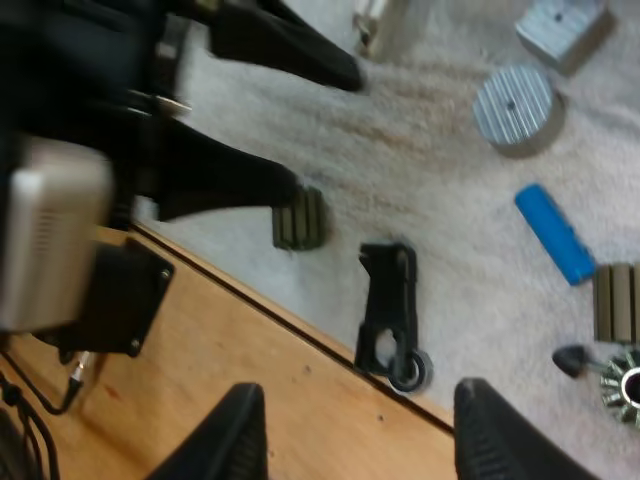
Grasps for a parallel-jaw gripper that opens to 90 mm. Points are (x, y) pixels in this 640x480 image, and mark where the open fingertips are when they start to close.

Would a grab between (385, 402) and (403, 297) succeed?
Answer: No

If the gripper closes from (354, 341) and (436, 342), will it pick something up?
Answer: Yes

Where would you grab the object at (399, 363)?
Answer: [[354, 320], [430, 314]]

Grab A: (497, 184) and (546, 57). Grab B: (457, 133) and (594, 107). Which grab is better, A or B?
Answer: B

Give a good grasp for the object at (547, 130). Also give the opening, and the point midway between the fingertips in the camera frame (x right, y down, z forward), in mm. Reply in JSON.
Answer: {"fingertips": [[473, 126], [573, 110]], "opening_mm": 63, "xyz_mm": [125, -85, 396]}

